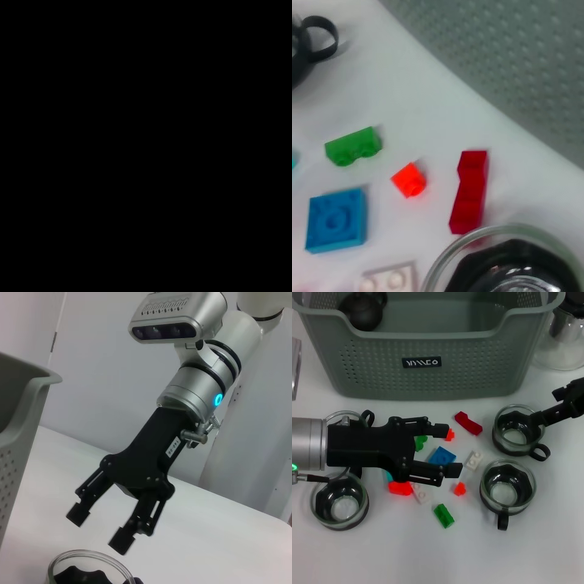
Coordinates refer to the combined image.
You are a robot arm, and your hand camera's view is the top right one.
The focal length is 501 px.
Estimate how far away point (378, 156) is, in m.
0.32
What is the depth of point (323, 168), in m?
0.33
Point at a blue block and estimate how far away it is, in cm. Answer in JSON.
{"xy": [336, 220], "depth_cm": 29.2}
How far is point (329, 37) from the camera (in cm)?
39.2
